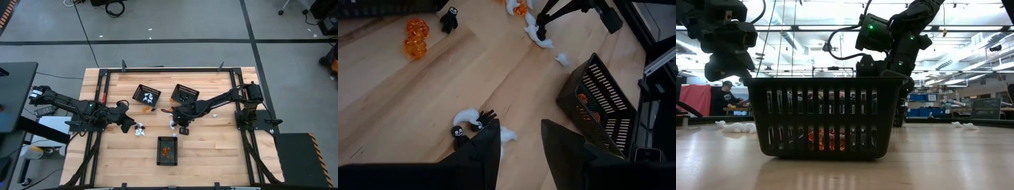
Horizontally, the white ghost near <467, 114> is offset from the gripper to the left.
The scene depth at the white ghost near <467, 114> is 198 mm.
